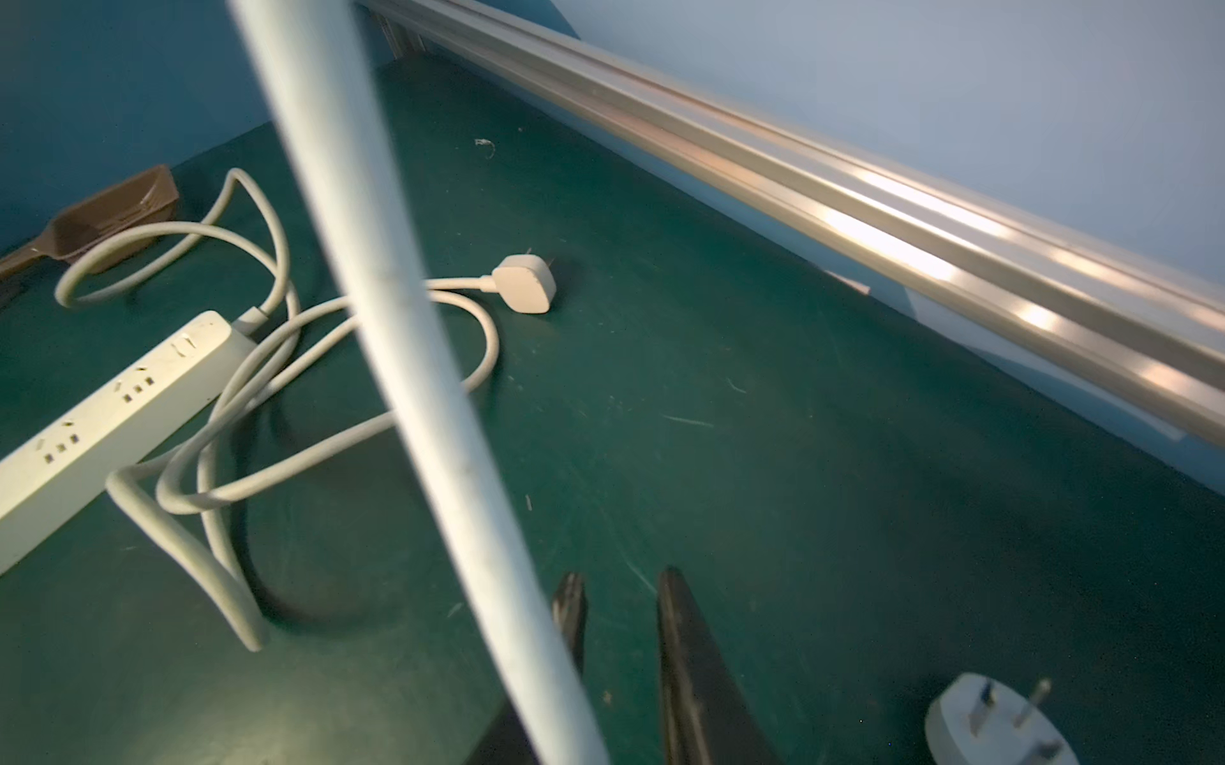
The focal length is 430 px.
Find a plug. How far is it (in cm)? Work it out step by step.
Pixel: (525, 282)
Edges: (494, 284), (554, 284)
Apparent size = 554 - 494 = 60 px
Actual size: about 4.0 cm
Distance = focal length * actual size / apparent size = 430 * 4.0 / 60 = 28.7 cm
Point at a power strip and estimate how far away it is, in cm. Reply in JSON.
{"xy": [134, 402], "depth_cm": 25.4}
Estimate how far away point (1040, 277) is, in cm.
16.1
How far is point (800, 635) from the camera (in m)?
0.18
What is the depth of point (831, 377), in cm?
24.1
